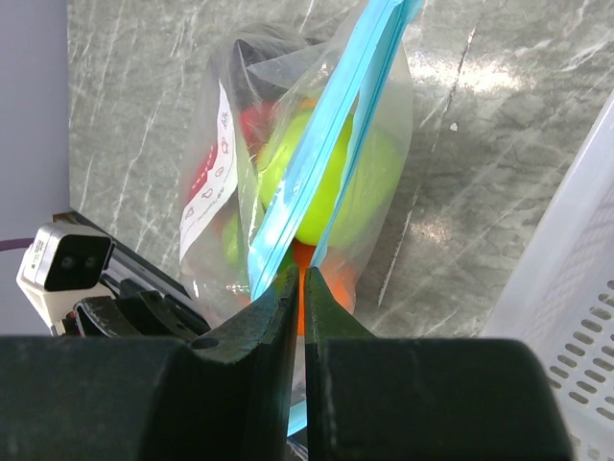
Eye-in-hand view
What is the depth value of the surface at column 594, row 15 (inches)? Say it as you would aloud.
eight inches
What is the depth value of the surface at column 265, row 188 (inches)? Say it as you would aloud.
eight inches
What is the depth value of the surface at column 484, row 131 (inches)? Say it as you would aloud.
ten inches
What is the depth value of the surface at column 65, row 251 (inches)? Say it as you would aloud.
ten inches
